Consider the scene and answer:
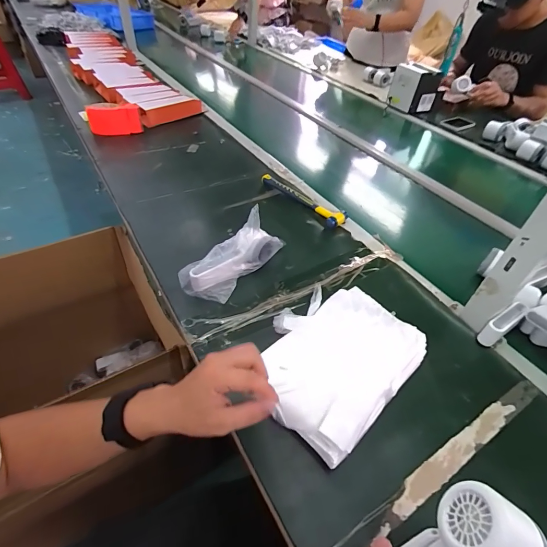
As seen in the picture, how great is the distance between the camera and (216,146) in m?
0.989

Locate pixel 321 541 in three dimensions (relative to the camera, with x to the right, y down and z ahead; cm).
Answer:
(5.0, 28.0, 35.0)

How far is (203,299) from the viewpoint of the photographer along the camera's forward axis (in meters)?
0.565

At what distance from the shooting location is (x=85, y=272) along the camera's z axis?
0.850 meters

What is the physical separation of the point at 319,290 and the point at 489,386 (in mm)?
280

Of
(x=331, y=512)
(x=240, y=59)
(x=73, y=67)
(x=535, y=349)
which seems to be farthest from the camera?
(x=240, y=59)

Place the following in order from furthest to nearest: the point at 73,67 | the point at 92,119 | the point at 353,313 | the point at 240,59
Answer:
the point at 240,59 > the point at 73,67 > the point at 92,119 > the point at 353,313

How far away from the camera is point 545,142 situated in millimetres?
1002

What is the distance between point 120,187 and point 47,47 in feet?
4.408

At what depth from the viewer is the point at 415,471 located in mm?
399

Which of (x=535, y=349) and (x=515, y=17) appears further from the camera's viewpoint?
(x=515, y=17)

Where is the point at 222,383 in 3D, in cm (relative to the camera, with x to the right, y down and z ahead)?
(-5.0, 10.8, 32.9)

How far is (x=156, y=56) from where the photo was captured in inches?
78.43

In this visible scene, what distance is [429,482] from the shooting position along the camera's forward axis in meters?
0.390

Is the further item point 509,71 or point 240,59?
point 240,59

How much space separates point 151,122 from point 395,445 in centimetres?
108.1

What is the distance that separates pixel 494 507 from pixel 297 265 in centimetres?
45.6

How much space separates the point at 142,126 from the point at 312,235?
692mm

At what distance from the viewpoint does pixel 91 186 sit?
2090 millimetres

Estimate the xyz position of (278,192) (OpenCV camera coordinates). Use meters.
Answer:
(0.013, -0.197, 0.814)

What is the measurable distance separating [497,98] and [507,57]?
0.253m

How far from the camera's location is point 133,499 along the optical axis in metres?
0.632
